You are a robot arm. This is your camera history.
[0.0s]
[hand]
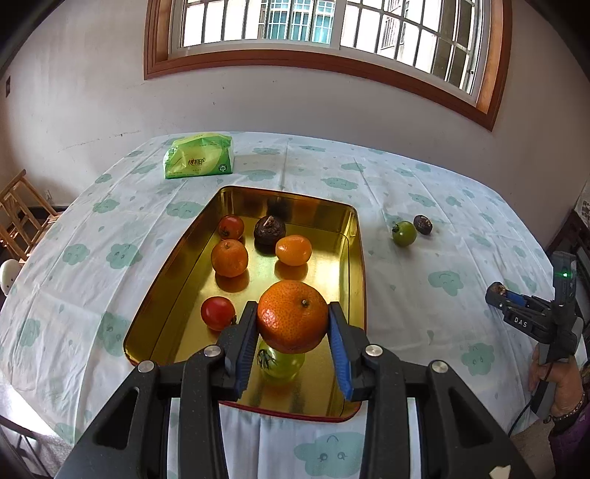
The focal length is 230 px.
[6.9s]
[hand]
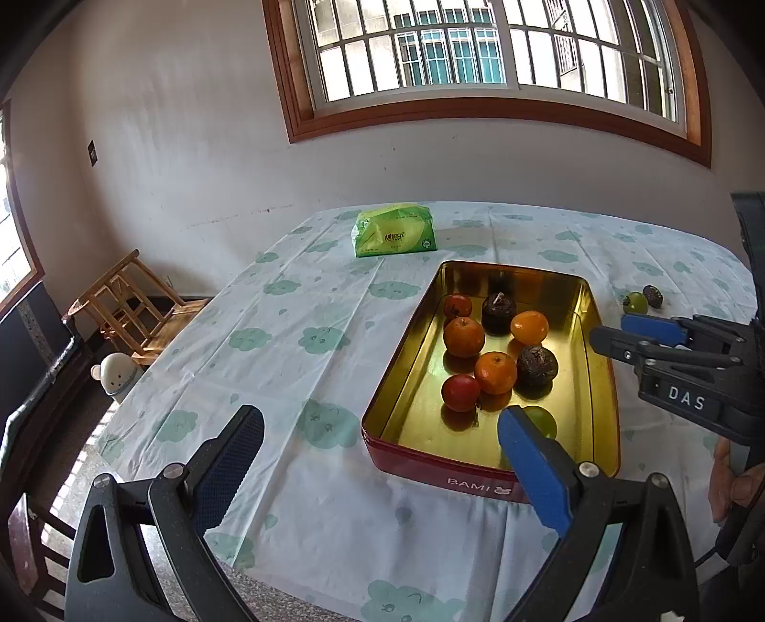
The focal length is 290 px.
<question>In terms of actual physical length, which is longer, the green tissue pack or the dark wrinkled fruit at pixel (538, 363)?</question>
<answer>The green tissue pack</answer>
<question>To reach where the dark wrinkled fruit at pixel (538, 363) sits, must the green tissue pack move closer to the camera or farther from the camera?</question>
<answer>Closer</answer>
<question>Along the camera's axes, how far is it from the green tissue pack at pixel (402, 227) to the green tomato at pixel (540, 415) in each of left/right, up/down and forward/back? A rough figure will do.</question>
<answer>Right by 8 cm / down by 22 cm / back by 27 cm</answer>
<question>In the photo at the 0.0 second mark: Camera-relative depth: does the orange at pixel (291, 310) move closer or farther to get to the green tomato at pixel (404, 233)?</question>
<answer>Farther</answer>
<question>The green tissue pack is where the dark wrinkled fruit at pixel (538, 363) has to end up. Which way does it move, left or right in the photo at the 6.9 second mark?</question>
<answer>Left</answer>
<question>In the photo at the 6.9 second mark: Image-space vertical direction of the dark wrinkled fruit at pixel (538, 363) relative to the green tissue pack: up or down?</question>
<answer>Down</answer>
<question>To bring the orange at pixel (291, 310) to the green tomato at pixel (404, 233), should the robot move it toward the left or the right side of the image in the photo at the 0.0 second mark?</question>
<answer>Right</answer>
